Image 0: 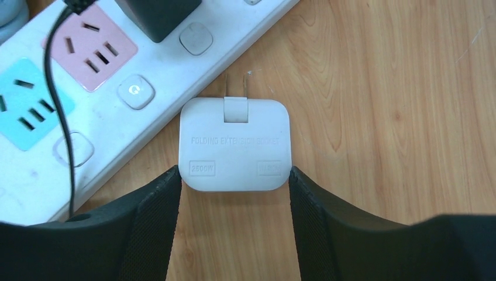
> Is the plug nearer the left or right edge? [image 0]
left
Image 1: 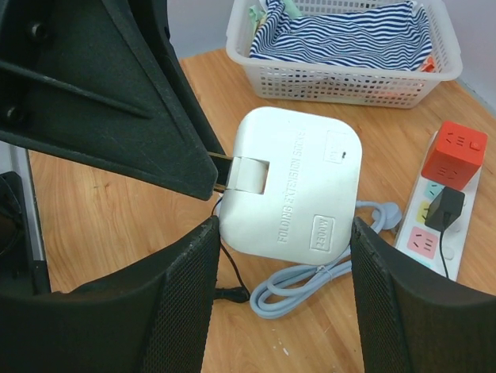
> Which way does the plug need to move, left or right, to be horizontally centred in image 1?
left
